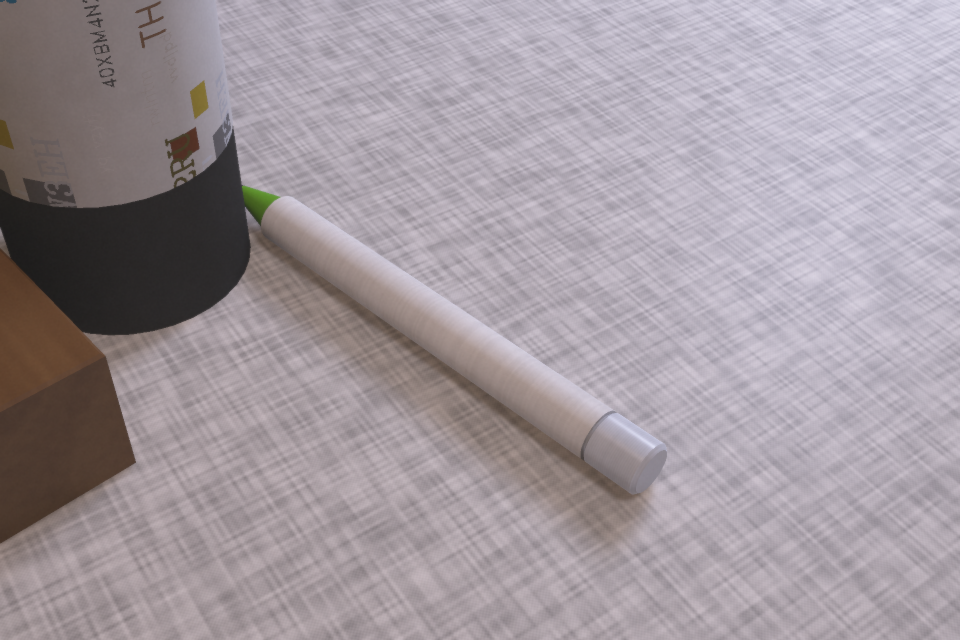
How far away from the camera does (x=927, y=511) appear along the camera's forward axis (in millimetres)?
246

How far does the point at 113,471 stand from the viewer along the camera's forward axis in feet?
0.80

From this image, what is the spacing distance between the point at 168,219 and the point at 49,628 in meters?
0.09

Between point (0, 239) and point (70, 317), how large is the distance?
0.04 m

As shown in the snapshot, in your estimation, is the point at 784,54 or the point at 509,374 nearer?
the point at 509,374

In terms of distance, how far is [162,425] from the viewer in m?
0.26

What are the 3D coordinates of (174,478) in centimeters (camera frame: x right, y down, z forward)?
(-6.7, 3.5, 24.7)

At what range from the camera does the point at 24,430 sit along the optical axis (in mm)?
221

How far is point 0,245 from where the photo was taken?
30.1 cm

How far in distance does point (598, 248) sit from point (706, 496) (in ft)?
0.28

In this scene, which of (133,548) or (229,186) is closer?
(133,548)

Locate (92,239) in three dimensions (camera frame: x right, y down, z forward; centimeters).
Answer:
(-8.9, -1.8, 25.7)

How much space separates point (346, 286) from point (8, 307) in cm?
8.1

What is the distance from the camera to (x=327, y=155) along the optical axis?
335 mm

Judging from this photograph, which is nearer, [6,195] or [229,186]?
[6,195]

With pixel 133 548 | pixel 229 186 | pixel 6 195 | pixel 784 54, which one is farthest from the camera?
pixel 784 54

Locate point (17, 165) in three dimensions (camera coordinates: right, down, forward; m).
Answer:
(-0.101, -0.034, 0.245)

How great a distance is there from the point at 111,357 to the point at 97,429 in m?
0.04

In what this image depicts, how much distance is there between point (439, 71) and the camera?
1.219 feet

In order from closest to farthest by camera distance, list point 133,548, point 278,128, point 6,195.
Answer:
point 133,548 < point 6,195 < point 278,128

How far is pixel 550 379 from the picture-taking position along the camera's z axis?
0.25 metres

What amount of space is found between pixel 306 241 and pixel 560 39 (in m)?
0.14

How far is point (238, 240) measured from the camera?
28.8cm
